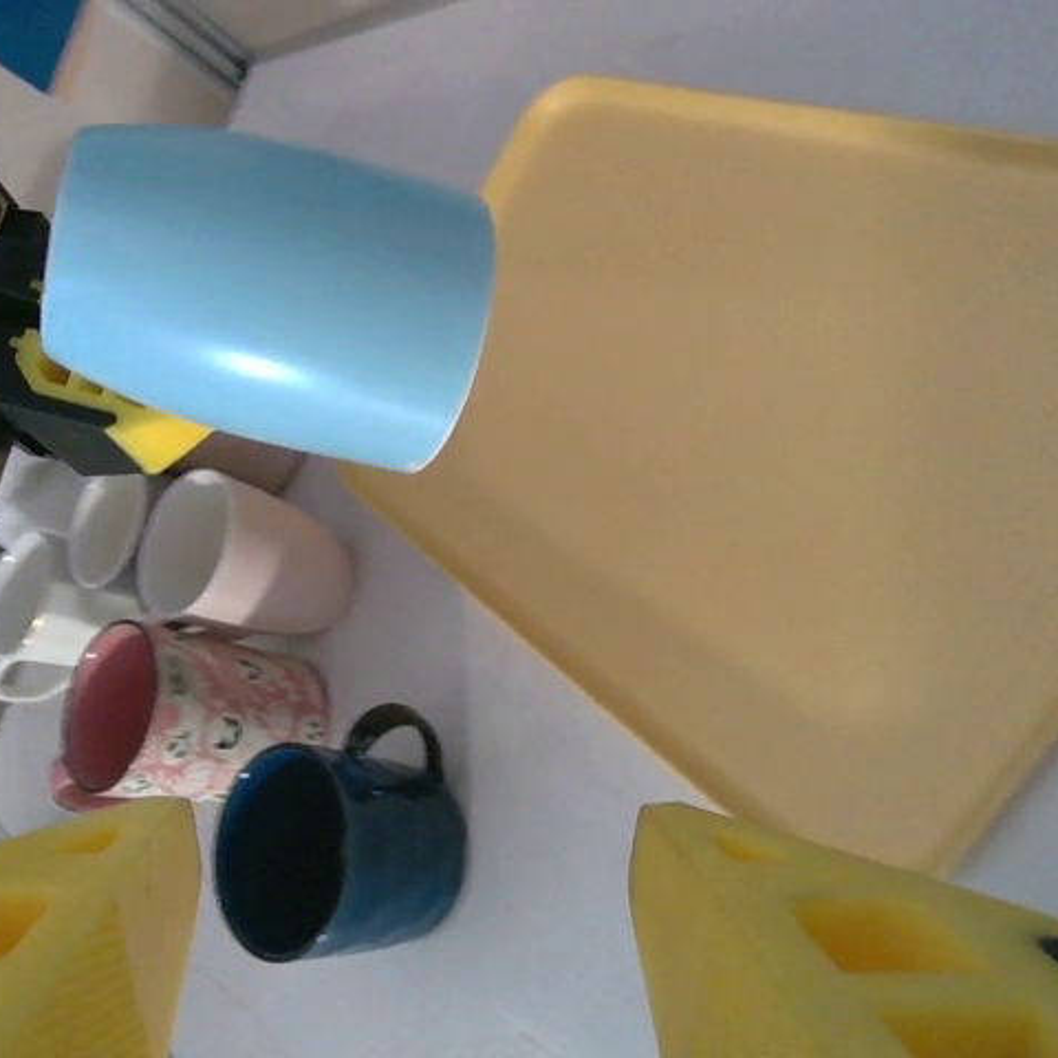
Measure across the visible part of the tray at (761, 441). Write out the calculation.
Real size ≈ 30.3 cm
Edges: (697, 785), (790, 106)
Size in the image = √((790 − 697)² + (785 − 106)²) = 685 px
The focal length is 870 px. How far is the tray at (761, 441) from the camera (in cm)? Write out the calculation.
Depth = focal length × real size / size in the image = 870 × 30.3 / 685 = 38.5 cm
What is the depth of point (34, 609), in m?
0.545
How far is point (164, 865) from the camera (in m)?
0.082
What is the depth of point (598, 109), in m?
0.478
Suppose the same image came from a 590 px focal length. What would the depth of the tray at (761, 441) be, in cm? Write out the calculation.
Depth = focal length × real size / size in the image = 590 × 30.3 / 685 = 26.1 cm
